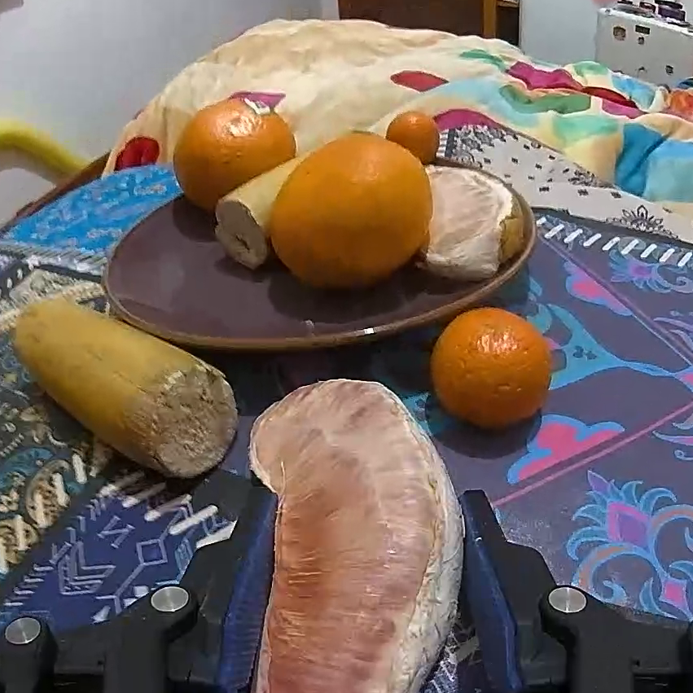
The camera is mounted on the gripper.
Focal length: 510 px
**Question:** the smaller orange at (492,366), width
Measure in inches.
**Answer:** Approx. 1.4 inches.

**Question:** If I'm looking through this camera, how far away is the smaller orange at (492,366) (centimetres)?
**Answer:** Approx. 13.5 centimetres.

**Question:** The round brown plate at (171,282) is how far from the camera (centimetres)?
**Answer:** Approx. 21.0 centimetres.

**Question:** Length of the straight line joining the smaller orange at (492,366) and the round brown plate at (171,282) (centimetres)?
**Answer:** Approx. 14.8 centimetres.

